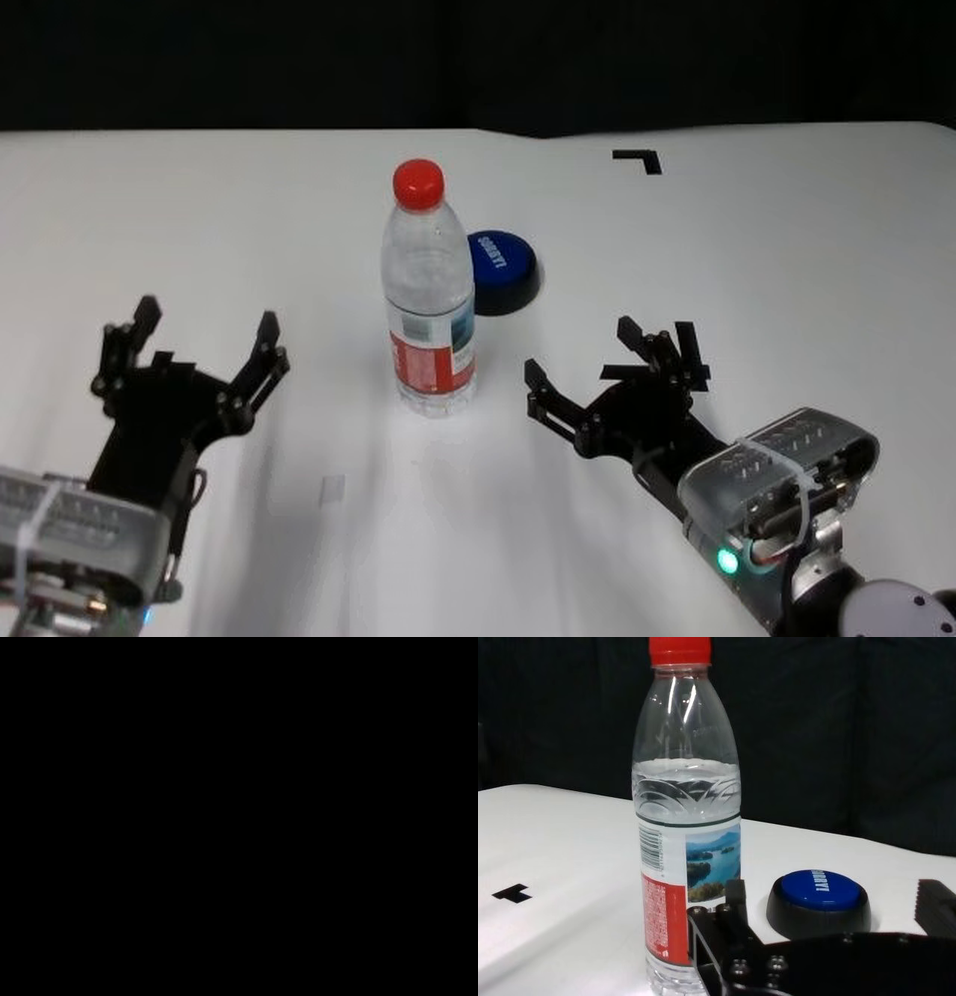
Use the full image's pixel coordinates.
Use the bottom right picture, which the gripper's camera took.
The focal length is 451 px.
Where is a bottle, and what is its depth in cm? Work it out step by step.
Location: (685, 825)
Edge pixels: (637, 816), (740, 816)
Span in the image = 740 - 637 = 103 px
True span ≈ 5.9 cm
Depth = focal length * true span / span in the image = 451 * 5.9 / 103 = 25.8 cm
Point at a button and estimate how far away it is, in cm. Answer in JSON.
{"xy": [819, 900], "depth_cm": 35.5}
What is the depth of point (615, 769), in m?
0.742
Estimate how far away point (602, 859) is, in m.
0.522
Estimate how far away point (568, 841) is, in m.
0.582
